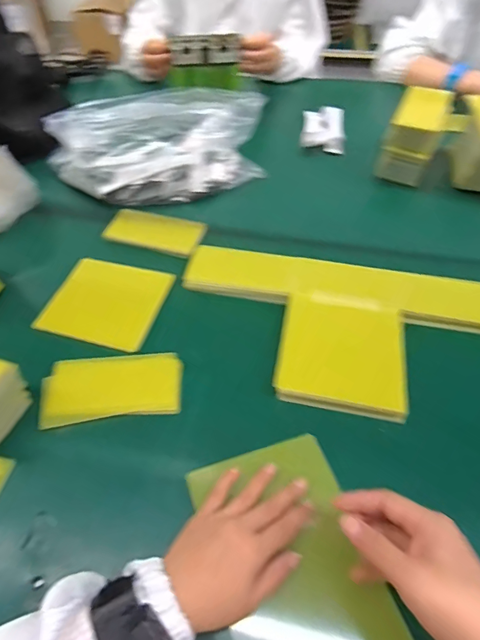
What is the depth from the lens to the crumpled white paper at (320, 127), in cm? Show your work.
Edge pixels: (326, 106), (326, 153)
Actual span across the line of sight ≈ 9.5 cm
Apparent span = 153 − 106 = 47 px
Focal length ≈ 410 px
Depth = focal length × actual span / apparent span = 410 × 9.5 / 47 = 82.9 cm
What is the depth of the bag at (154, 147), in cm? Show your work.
Edge pixels: (44, 127), (265, 103)
Actual span across the line of sight ≈ 38.5 cm
Apparent span = √((265 − 44)² + (127 − 103)²) = 222 px
Depth = focal length × actual span / apparent span = 410 × 38.5 / 222 = 71.1 cm
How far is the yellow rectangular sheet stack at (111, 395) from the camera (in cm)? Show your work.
Edge pixels: (41, 395), (182, 378)
Actual span across the line of sight ≈ 16.3 cm
Apparent span = √((182 − 41)² + (395 − 378)²) = 142 px
Depth = focal length × actual span / apparent span = 410 × 16.3 / 142 = 47.1 cm
